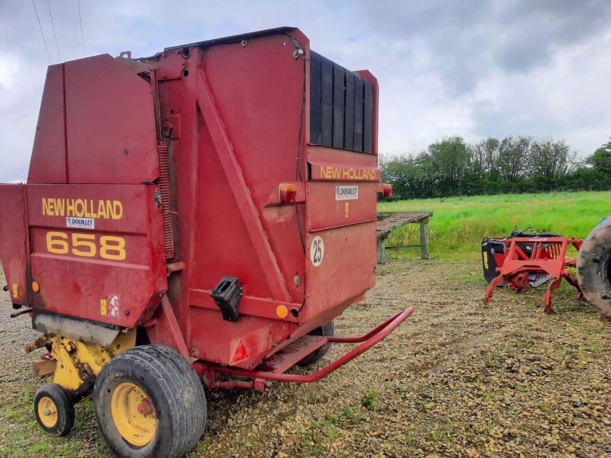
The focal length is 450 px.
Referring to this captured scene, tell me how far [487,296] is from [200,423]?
4.99 meters

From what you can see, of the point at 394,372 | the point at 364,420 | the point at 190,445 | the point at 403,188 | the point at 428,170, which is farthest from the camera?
the point at 428,170

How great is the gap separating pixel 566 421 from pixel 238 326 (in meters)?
2.44

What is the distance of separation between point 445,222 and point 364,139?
41.0 ft

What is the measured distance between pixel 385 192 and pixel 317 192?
125cm

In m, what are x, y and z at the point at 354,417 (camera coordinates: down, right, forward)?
(1.44, 0.37, 3.48)

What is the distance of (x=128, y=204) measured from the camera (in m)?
3.02

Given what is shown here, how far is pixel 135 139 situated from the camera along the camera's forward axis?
3.07 metres

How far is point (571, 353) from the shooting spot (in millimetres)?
4445

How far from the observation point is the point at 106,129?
3.19 meters

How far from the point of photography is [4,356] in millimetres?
5164

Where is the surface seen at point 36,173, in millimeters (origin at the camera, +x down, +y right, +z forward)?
(-438, -2115, 3557)

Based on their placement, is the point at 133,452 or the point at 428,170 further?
the point at 428,170

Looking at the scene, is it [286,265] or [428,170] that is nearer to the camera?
[286,265]

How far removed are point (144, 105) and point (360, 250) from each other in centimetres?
189

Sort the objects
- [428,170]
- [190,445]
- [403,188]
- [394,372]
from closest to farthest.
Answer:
[190,445] → [394,372] → [403,188] → [428,170]

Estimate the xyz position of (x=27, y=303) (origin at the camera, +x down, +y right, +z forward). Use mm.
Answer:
(600, -2244, 3660)

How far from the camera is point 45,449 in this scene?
3.23 metres

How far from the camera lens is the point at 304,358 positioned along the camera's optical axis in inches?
172

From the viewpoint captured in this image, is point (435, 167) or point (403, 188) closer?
point (403, 188)

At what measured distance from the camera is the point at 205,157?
10.1 ft

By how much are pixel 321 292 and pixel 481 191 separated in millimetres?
47848

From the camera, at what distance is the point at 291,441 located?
3.18 m
